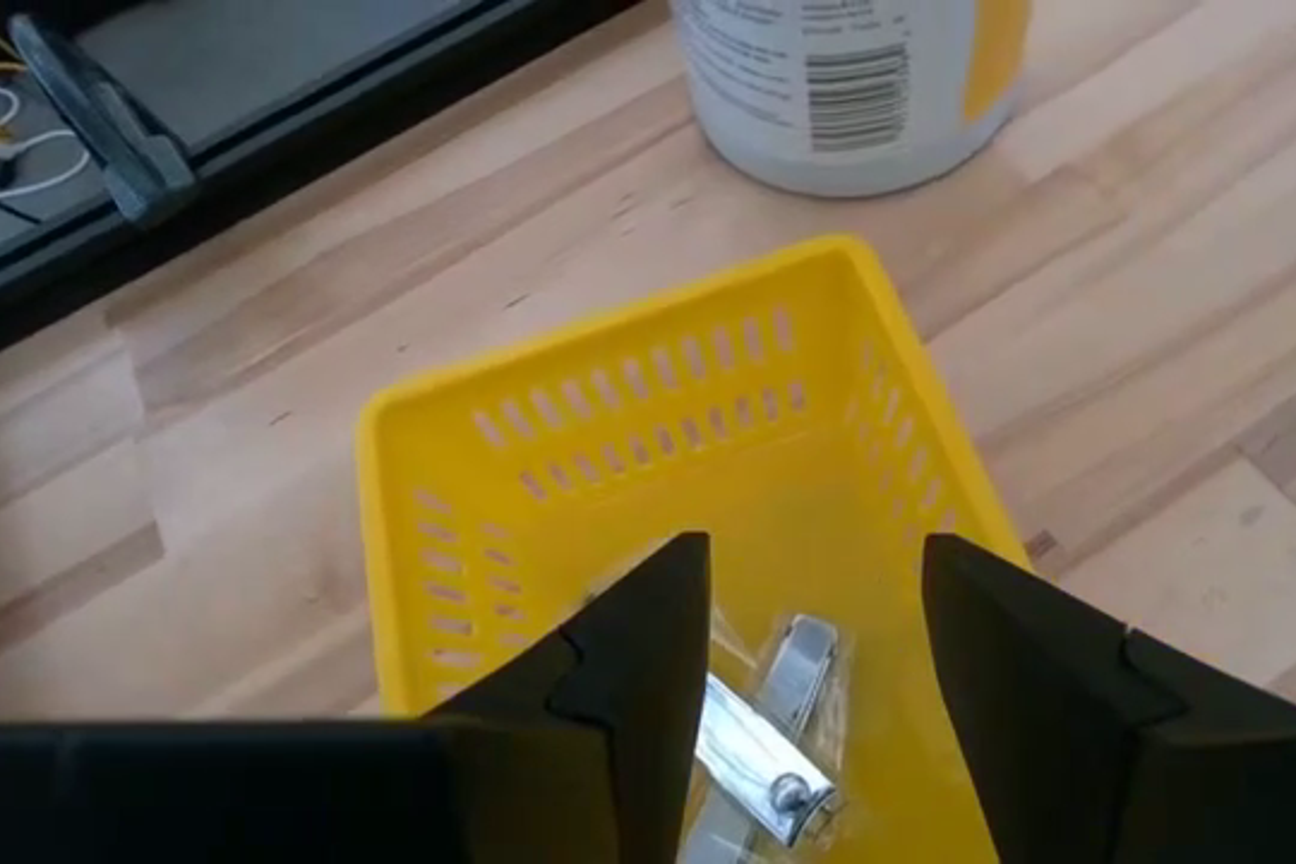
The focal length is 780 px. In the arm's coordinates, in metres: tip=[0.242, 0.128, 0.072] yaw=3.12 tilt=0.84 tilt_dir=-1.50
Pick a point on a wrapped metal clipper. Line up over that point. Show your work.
Wrapped metal clipper: at (781, 718)
Going straight down, the gripper lands at: (828, 677)
Error right in the picture ≈ -0.011 m
Error up in the picture ≈ -0.008 m
Picture right, in the arm's axes = (cos(yaw), sin(yaw)) = (cos(3.12), sin(3.12)) = (-1.000, 0.022)
Picture up, in the arm's axes = (-sin(yaw), cos(yaw)) = (-0.022, -1.000)
Move = error right × picture right + error up × picture up = -0.011 × (-1.000, 0.022) + (-0.008) × (-0.022, -1.000) = (0.011, 0.008) m
Goal = tip + move = (0.242, 0.128) + (0.011, 0.008) = (0.253, 0.136) m
Length of the move = √(0.011² + 0.008²) = 0.014 m
Lined up before moving (within 0.02 m)? 0.014 < 0.02, so yes
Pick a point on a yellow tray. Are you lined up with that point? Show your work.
Yellow tray: at (625, 337)
Going straight down, the gripper lands at: (828, 677)
Error right in the picture ≈ -0.039 m
Error up in the picture ≈ 0.061 m
Picture right, in the arm's axes = (cos(yaw), sin(yaw)) = (cos(3.12), sin(3.12)) = (-1.000, 0.022)
Picture up, in the arm's axes = (-sin(yaw), cos(yaw)) = (-0.022, -1.000)
Move = error right × picture right + error up × picture up = -0.039 × (-1.000, 0.022) + 0.061 × (-0.022, -1.000) = (0.038, -0.062) m
Goal = tip + move = (0.242, 0.128) + (0.038, -0.062) = (0.280, 0.066) m
Length of the move = √(0.038² + (-0.062)²) = 0.073 m
Lined up (within 0.02 m)? 0.073 ≥ 0.02, so no
